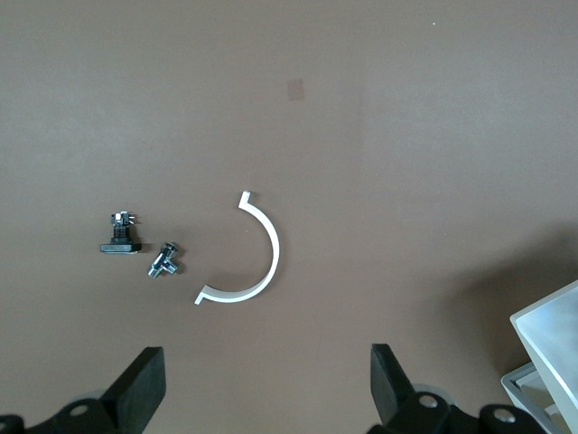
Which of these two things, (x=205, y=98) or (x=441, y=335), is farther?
(x=441, y=335)

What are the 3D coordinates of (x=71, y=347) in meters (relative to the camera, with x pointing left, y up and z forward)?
(0.373, -0.215, 0.588)

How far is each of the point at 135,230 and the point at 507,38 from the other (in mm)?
617

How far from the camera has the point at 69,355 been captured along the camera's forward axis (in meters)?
0.591

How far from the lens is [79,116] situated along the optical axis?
20.66 inches

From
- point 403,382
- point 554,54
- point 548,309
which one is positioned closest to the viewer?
point 403,382

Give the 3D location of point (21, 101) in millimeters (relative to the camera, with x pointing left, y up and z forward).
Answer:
(408, 180, 524)

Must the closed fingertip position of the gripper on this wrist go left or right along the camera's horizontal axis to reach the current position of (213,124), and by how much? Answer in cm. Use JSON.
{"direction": "left", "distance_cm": 10.6}

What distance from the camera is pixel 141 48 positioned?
1.661ft

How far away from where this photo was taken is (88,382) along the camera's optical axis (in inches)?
23.55

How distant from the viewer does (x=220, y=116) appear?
519 mm

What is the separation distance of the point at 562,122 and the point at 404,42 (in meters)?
0.259

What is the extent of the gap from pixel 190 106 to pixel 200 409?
501 millimetres

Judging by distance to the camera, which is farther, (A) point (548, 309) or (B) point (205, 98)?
(B) point (205, 98)

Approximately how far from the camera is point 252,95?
512 mm

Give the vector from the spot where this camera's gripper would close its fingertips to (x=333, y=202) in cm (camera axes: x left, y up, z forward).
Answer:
(-7.4, 9.1, 37.1)

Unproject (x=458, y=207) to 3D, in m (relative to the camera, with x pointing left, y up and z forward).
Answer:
(-0.253, 0.020, 0.530)

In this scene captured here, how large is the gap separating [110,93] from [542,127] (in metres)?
0.639

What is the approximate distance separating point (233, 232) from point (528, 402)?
1.661 ft

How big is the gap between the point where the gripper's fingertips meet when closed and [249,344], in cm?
44.1

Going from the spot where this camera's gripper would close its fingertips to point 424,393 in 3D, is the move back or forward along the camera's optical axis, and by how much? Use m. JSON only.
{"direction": "back", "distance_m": 0.054}

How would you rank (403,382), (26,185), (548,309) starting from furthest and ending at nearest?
(26,185)
(548,309)
(403,382)

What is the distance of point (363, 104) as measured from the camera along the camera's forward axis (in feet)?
1.672

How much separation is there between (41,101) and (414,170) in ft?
1.877

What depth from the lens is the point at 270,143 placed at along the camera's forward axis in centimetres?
52.3

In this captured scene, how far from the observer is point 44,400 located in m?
0.606

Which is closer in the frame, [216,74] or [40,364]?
[216,74]
